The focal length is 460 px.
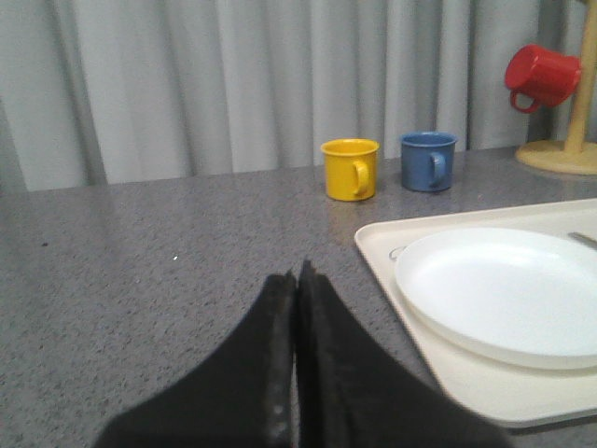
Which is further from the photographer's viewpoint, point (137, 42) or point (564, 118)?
point (564, 118)

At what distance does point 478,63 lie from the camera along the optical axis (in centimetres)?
77.3

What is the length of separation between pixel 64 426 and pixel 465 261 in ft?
1.159

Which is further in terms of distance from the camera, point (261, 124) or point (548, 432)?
point (261, 124)

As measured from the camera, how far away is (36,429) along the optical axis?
284 mm

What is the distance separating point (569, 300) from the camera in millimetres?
374

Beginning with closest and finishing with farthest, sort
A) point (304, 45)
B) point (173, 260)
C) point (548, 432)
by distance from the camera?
point (548, 432) < point (173, 260) < point (304, 45)

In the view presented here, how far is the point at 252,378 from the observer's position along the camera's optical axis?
6.7 centimetres

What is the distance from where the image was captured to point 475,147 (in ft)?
2.709

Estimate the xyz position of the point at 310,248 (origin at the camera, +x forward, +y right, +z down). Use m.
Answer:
(0.491, 0.012, 0.049)

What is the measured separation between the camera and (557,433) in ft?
0.852

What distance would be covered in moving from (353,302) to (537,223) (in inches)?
10.24

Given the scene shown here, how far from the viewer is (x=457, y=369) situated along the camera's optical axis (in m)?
0.311

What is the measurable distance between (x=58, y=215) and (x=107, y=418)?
40.9 cm

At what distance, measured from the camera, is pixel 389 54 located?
73.2cm

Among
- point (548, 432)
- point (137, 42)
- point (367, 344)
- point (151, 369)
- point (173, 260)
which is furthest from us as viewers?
point (137, 42)

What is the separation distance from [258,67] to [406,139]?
25.2 cm

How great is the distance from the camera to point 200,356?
339 millimetres

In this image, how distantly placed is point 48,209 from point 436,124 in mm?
627

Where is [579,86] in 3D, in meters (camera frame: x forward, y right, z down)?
(0.671, 0.408, -0.170)

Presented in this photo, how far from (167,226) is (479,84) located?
1.860 feet

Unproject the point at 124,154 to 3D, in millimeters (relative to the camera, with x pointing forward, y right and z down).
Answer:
(727, -276, -77)

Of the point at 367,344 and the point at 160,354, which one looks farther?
the point at 160,354
